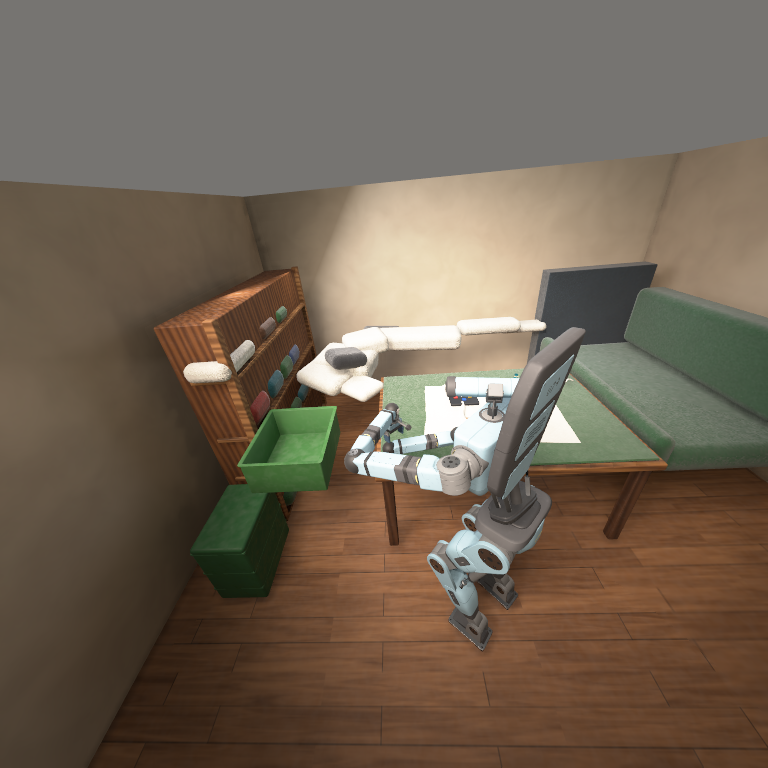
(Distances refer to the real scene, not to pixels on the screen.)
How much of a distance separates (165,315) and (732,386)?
402.9 cm

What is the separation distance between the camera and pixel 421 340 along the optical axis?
323.8 centimetres

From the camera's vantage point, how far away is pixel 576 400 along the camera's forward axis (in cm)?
230.4

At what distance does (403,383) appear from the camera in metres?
2.74

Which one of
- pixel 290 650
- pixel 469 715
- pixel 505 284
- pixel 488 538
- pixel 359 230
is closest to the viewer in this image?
pixel 488 538

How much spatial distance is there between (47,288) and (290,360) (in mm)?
1577

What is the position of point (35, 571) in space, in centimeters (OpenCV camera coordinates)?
(-148.1, 79.7, 128.5)

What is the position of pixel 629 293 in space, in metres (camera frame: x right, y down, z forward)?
(2.619, -0.965, 3.227)

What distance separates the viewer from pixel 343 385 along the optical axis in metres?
2.74

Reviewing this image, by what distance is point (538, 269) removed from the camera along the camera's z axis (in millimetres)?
3613

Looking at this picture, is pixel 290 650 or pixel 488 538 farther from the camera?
pixel 290 650

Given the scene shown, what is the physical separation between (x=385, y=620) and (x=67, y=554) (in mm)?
1679

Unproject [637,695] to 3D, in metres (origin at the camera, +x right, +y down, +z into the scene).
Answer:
(1.251, 1.537, 1.492)

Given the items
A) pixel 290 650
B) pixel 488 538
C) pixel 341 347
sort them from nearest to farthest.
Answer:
pixel 488 538
pixel 290 650
pixel 341 347

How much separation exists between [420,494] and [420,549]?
490 millimetres

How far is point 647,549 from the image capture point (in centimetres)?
208.1

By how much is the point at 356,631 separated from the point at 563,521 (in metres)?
1.67

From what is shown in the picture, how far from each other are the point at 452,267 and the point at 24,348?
11.611 ft

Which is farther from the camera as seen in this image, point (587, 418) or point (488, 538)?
point (587, 418)

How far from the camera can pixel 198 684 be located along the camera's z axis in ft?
5.46

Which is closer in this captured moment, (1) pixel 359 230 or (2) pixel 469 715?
(2) pixel 469 715

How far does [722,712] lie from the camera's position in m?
1.42

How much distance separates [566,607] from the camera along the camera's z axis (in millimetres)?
1831
